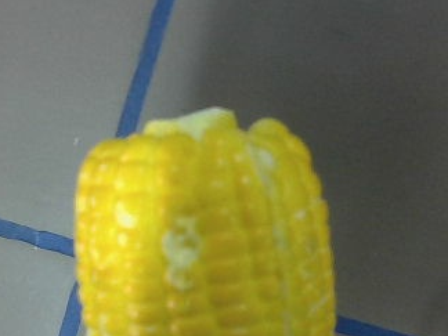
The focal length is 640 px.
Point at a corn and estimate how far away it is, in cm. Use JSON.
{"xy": [206, 270], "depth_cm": 10.7}
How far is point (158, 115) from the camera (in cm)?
35.4
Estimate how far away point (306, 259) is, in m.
0.114
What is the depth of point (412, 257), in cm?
36.0
